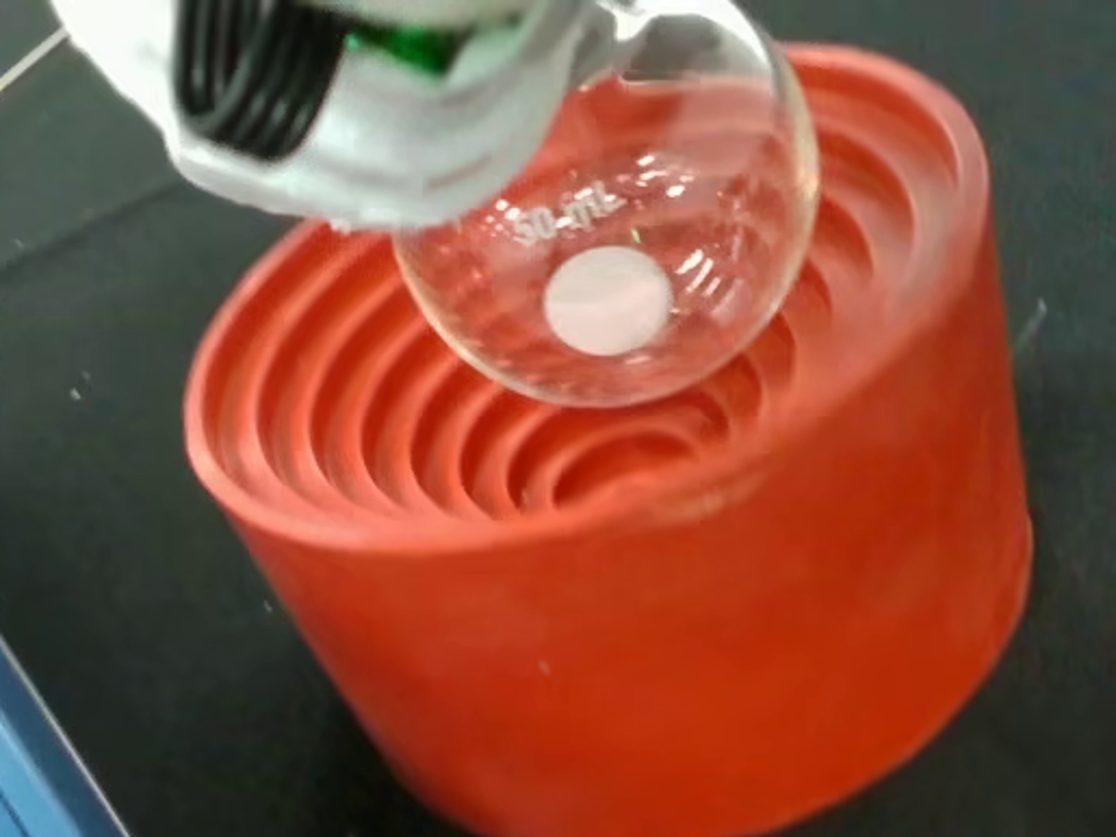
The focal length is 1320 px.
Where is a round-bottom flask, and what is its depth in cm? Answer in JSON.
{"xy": [605, 217], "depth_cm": 14.6}
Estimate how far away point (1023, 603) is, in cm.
15.6
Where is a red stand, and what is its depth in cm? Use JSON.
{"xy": [642, 562], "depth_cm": 12.1}
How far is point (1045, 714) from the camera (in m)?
0.14
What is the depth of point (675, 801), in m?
0.14
